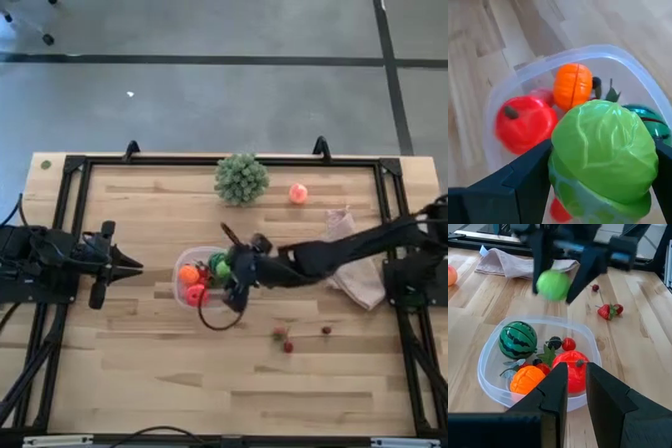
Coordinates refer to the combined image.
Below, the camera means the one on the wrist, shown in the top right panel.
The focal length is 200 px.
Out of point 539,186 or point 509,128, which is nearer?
point 539,186

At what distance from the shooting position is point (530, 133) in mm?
178

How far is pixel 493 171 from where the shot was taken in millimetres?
226

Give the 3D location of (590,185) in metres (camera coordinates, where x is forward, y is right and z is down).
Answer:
(0.075, 0.011, 0.028)

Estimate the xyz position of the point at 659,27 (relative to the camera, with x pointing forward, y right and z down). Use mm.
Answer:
(281, 145, -125)

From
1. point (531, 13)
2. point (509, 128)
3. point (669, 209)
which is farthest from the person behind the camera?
point (531, 13)

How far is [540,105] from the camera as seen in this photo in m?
0.190

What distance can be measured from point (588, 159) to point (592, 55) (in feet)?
0.734

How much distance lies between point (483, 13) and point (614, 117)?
351 millimetres

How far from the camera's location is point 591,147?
0.076 metres

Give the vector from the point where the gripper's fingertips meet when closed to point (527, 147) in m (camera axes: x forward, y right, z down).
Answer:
(0.070, -0.049, 0.011)

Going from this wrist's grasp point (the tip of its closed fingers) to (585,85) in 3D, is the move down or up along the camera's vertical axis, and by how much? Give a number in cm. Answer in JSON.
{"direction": "up", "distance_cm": 4.6}

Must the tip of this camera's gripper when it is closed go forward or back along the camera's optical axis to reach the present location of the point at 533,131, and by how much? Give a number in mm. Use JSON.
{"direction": "forward", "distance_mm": 71}

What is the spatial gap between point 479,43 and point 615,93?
221 mm

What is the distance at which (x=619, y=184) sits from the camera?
7.3 centimetres

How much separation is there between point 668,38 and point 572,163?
273 millimetres

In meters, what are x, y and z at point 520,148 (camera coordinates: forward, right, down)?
(0.179, -0.033, 0.031)

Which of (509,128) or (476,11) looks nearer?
(509,128)

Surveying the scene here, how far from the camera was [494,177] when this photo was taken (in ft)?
0.223

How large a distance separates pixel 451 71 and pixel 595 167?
11.47 inches

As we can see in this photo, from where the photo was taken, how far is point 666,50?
0.261 metres

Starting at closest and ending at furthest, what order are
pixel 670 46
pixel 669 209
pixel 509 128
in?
pixel 669 209, pixel 509 128, pixel 670 46

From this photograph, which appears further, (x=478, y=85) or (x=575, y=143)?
(x=478, y=85)

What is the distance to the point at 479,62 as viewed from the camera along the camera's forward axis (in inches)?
11.85

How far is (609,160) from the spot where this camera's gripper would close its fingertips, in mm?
34

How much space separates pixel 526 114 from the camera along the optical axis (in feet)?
0.603

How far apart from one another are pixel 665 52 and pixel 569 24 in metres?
0.147
